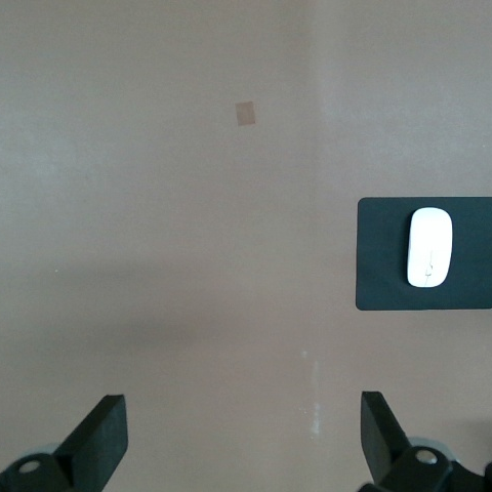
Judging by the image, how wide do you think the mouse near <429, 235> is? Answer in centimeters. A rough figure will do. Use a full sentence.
Measured across, the mouse near <429, 235> comes to 6cm.

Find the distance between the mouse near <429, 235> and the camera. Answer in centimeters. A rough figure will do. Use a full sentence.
From the viewpoint of this photo, the mouse near <429, 235> is 55cm away.

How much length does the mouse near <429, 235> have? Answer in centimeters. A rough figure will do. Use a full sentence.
The maximum extent of the mouse near <429, 235> is roughly 11cm.

